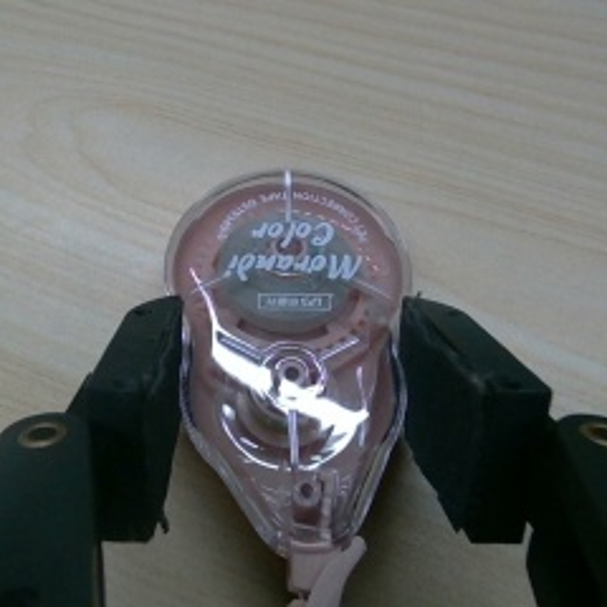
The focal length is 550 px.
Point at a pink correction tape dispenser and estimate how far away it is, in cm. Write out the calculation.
Pixel: (287, 266)
Opposite edges: (288, 173), (288, 557)
Size in pixels = 557 − 173 = 384 px
Physical size ≈ 6.6 cm
Distance from the camera = focal length × physical size / size in pixels = 550 × 6.6 / 384 = 9.5 cm
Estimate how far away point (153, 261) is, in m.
0.134
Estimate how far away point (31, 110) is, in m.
0.157
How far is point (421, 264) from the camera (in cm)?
13.4
